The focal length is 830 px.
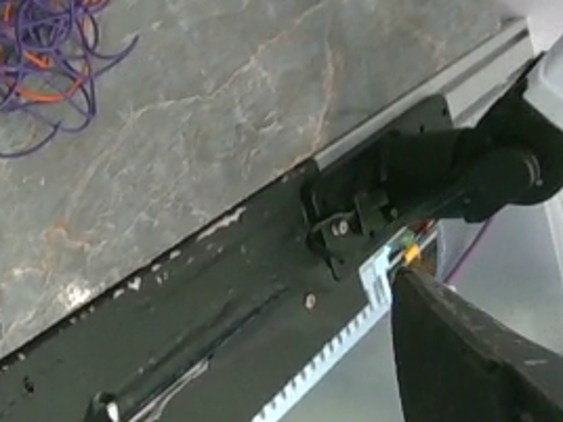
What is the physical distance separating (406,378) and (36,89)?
0.938 ft

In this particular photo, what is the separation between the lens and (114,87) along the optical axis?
41.2 centimetres

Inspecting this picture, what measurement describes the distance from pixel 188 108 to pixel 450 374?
35.4cm

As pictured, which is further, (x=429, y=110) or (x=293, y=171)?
(x=429, y=110)

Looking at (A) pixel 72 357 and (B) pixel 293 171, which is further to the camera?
(B) pixel 293 171

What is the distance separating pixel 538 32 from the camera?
2.667 feet

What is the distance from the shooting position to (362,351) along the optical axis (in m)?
0.573

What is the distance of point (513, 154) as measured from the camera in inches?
19.49

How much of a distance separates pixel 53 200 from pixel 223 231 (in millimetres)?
117

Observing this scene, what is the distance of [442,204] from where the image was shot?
555 millimetres

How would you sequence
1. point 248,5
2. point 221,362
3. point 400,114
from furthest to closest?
1. point 400,114
2. point 248,5
3. point 221,362

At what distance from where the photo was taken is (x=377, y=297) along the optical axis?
1.930 feet

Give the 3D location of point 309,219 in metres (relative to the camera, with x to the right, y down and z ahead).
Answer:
(0.017, 0.005, 0.531)

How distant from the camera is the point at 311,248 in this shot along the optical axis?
1.734ft

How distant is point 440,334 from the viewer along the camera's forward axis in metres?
0.122

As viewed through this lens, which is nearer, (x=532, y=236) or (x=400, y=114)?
(x=400, y=114)

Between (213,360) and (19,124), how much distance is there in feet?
0.560

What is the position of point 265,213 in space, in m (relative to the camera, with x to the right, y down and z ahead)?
(-0.010, 0.001, 0.500)

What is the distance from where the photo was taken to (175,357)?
43.7 cm

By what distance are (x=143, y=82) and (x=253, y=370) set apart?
0.581ft

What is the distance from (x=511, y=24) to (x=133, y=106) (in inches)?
19.47

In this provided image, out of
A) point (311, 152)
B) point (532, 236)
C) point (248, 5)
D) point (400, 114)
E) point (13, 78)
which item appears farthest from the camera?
point (532, 236)

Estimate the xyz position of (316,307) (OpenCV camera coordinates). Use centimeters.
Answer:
(2.1, 6.1, 53.1)
